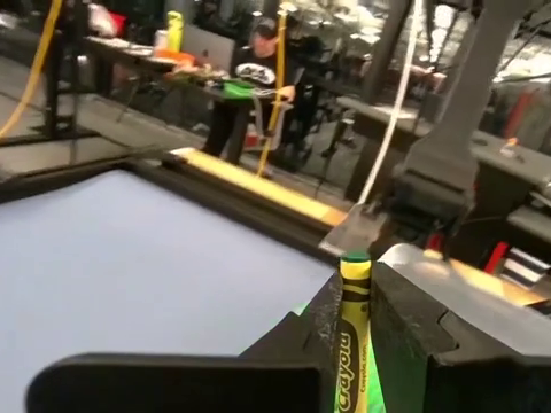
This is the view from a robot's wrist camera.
Question: If you measured straight from pixel (x=249, y=140) to the yellow-green crayon near (x=352, y=334) with a ruler, what would you get?
1: 111.8 centimeters
2: 209.6 centimeters
Answer: 2

Question: In terms of depth, which comes first from the camera: the yellow-green crayon near (x=352, y=334) or pixel (x=122, y=294)?
1: the yellow-green crayon near (x=352, y=334)
2: pixel (x=122, y=294)
Answer: 1

Question: What's the spatial distance between pixel (x=100, y=241) and pixel (x=436, y=336)?
1: 24.7 centimeters
2: 35.4 centimeters
Answer: 2

Question: Pixel (x=249, y=140) is how far from the camera?
1: 351.8 centimeters
2: 214.2 centimeters
Answer: 2

